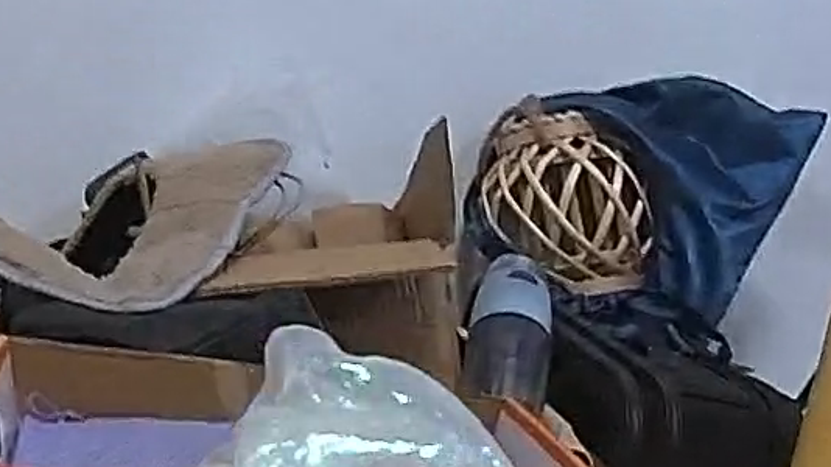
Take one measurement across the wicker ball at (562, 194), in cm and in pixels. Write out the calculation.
True size: about 22.4 cm
Edge pixels: (491, 127), (642, 271)
Size in the image = sqrt((642 - 491)^2 + (271 - 127)^2) = 209 px
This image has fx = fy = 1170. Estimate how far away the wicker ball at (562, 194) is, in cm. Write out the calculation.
Distance = focal length * true size / size in the image = 1170 * 22.4 / 209 = 125.4 cm
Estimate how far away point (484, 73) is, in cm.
128.1
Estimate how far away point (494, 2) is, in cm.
126.2
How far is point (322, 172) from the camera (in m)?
1.216
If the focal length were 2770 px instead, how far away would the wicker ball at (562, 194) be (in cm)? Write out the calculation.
Distance = focal length * true size / size in the image = 2770 * 22.4 / 209 = 296.9 cm
